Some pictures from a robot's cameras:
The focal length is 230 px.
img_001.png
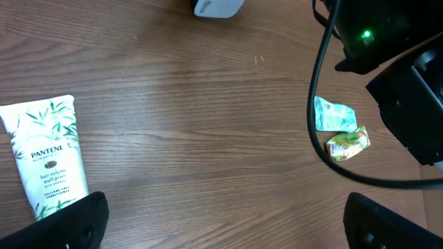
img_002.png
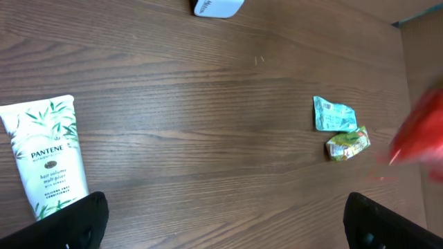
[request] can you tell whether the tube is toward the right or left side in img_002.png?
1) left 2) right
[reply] 1) left
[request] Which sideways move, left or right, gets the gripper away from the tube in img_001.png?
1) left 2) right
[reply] 2) right
